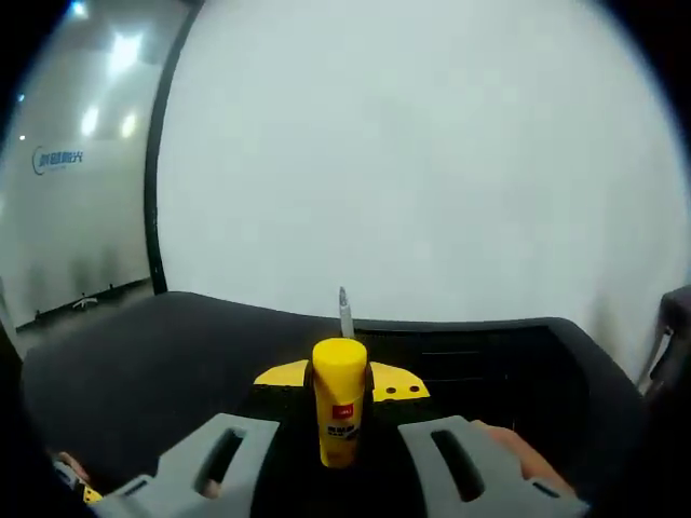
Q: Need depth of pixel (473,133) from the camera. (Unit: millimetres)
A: approx. 328 millimetres
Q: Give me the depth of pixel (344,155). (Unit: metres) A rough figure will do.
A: approx. 0.41 metres
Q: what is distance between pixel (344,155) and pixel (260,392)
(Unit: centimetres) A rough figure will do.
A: approx. 42 centimetres
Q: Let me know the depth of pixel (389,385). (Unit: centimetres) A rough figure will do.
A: approx. 8 centimetres
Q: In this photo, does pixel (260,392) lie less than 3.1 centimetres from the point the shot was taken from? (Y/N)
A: N
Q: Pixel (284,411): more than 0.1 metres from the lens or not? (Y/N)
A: N
